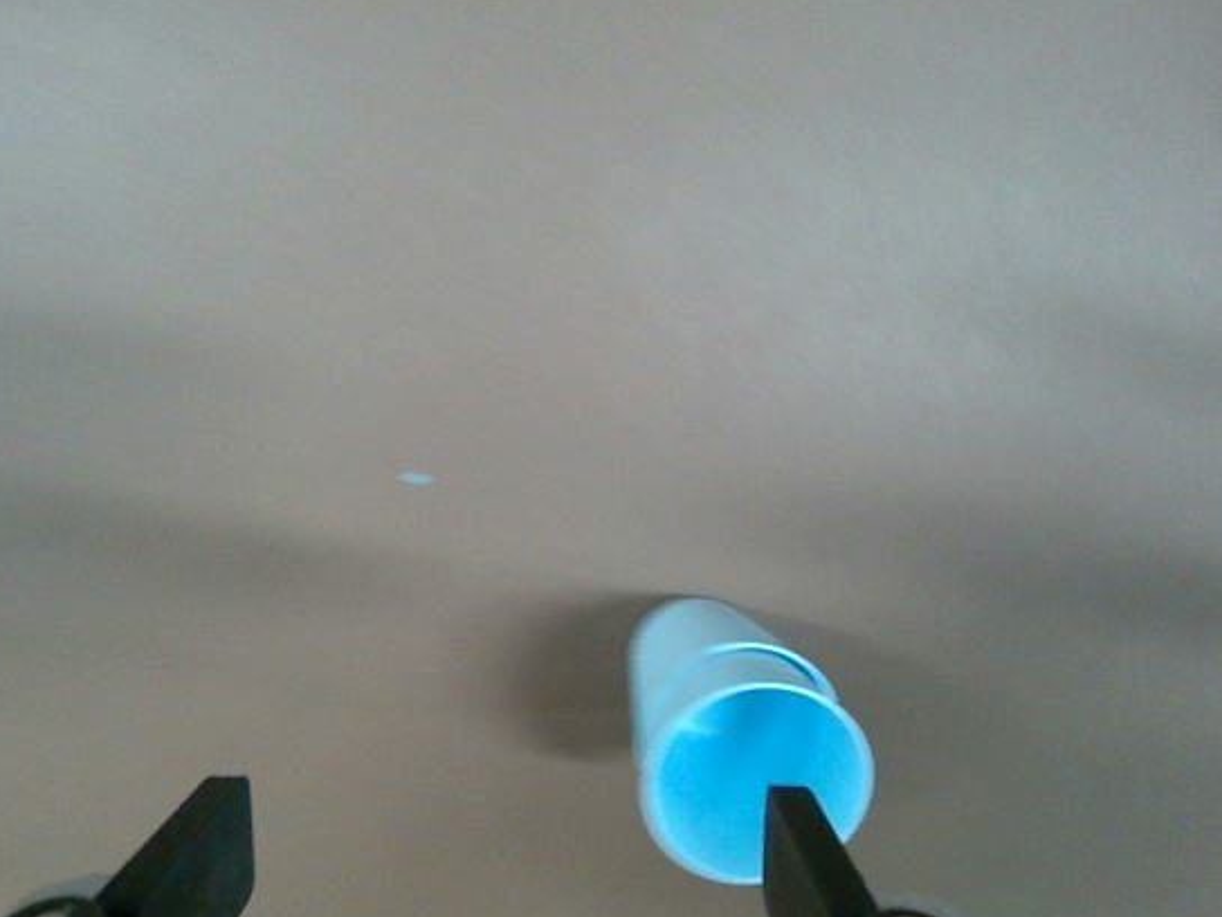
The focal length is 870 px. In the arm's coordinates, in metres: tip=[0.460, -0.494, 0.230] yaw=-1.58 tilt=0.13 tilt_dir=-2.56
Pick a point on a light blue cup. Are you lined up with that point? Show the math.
Light blue cup: pixel (740, 715)
Spot straight below the gripper: (502, 543)
Error right in the image ≈ 0.101 m
Error up in the image ≈ -0.075 m
Image right, in the arm's axes = (cos(yaw), sin(yaw)) = (cos(-1.58), sin(-1.58)) = (-0.009, -1.000)
Image up, in the arm's axes = (-sin(yaw), cos(yaw)) = (1.000, -0.009)
Move = error right × image right + error up × image up = 0.101 × (-0.009, -1.000) + (-0.075) × (1.000, -0.009) = (-0.076, -0.100) m
Goal = tip + move = (0.460, -0.494) + (-0.076, -0.100) = (0.384, -0.594) m
Distance to move = √((-0.076)² + (-0.100)²) = 0.126 m
Lined up (within 0.02 m)? 0.126 ≥ 0.02, so no
